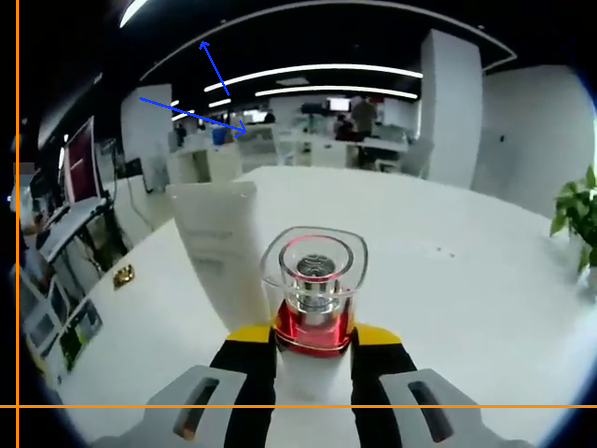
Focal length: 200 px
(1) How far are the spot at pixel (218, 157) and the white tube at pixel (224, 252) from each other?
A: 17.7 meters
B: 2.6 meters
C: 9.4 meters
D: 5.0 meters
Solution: B
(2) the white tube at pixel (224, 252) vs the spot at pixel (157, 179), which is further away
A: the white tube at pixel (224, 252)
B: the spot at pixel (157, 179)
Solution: B
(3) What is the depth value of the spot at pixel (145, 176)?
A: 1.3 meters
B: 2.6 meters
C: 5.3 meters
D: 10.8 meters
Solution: B
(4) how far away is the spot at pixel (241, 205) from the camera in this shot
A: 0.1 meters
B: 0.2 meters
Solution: A
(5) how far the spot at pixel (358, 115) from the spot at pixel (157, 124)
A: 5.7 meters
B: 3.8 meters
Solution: B
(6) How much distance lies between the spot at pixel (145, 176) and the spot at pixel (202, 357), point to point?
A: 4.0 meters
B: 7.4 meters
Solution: A
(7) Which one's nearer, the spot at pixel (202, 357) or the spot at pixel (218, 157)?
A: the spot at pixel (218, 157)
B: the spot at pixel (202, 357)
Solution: B
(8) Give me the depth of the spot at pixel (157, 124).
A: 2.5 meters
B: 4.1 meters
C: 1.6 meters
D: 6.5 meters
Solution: A
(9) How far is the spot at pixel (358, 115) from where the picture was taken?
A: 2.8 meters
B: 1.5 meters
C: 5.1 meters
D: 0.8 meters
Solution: A
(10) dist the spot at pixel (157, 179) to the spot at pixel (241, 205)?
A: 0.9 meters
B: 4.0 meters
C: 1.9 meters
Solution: B
